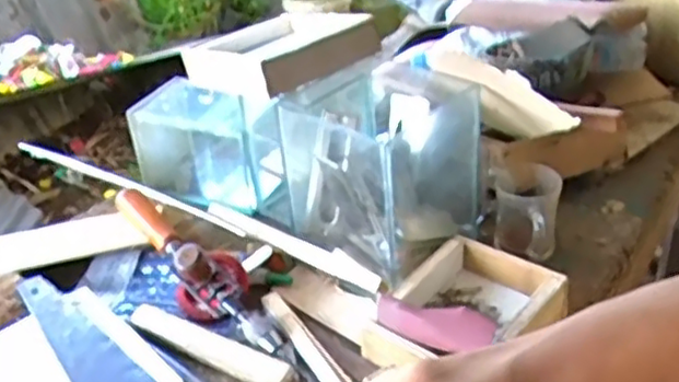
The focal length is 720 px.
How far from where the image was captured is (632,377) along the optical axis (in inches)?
11.68

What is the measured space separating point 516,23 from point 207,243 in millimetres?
560

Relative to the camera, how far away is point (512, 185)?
84.4 centimetres

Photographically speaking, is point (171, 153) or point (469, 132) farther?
point (171, 153)

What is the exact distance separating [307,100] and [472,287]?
326mm

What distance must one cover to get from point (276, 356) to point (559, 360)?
0.437 meters

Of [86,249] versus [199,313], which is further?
[86,249]

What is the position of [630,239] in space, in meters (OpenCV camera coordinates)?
(0.339, 0.056, 0.836)

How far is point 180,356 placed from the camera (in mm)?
718

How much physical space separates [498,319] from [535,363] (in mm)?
424

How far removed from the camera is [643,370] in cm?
29.8

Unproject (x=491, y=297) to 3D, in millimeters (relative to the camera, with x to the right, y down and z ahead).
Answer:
(156, 109, 741)

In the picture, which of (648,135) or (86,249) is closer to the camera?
(86,249)

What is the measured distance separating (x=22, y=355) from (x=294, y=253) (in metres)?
0.288

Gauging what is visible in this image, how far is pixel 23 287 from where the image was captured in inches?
30.88

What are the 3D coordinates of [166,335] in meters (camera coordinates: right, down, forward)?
(-0.174, 0.146, 0.730)

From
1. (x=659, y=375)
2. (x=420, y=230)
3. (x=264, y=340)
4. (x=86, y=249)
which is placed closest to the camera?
(x=659, y=375)

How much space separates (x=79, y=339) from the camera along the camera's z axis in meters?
0.719

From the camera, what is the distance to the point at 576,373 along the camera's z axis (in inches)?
11.67

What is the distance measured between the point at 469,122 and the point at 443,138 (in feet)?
0.123

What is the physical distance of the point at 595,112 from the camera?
834 mm

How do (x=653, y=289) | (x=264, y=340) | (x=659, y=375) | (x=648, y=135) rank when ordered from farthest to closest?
(x=648, y=135) > (x=264, y=340) > (x=653, y=289) > (x=659, y=375)

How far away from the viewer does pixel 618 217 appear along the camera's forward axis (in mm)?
867
